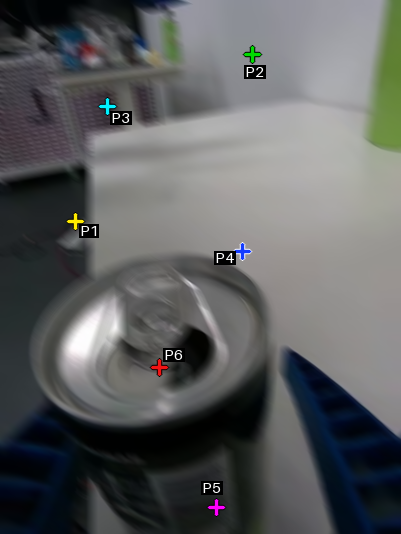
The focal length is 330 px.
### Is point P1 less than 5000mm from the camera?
yep

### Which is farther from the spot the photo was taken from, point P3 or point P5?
point P3

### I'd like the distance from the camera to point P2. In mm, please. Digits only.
1133

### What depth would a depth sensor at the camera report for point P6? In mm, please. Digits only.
69

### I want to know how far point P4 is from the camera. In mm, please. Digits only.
288

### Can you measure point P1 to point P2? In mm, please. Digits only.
1798

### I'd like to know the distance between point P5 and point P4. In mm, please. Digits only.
228

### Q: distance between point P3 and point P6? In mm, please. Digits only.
3699

